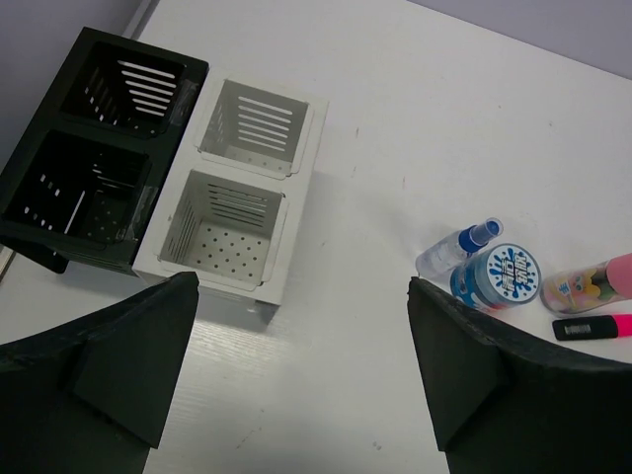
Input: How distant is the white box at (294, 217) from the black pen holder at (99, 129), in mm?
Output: 165
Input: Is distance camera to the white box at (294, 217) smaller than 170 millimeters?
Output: no
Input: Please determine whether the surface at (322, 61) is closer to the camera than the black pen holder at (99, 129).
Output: no
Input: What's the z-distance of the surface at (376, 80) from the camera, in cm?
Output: 52.8
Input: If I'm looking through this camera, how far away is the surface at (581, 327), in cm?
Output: 44.4
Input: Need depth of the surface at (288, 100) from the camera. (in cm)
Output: 33.7
